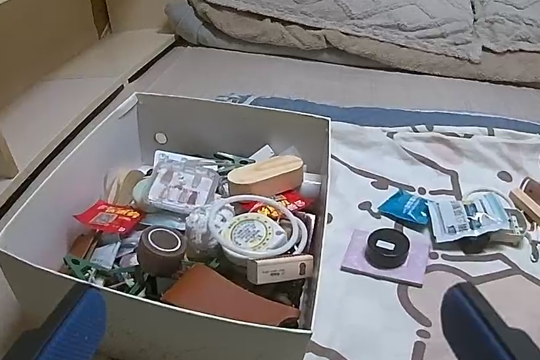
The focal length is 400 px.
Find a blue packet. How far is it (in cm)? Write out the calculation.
Pixel: (405, 207)
Edges: (385, 200), (429, 216)
Span in pixels = √((429 − 385)² + (216 − 200)²) = 47 px
True span ≈ 6.0 cm
Distance from the camera = focal length × true span / span in pixels = 400 × 6.0 / 47 = 51.1 cm
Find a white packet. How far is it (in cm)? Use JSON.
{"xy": [467, 212], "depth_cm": 44.6}
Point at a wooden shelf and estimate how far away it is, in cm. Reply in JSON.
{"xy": [37, 31], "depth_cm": 80.5}
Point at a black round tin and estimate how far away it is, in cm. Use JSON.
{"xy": [387, 248], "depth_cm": 42.5}
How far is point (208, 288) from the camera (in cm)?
31.0
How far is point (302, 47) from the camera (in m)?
0.921
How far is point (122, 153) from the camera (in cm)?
50.3
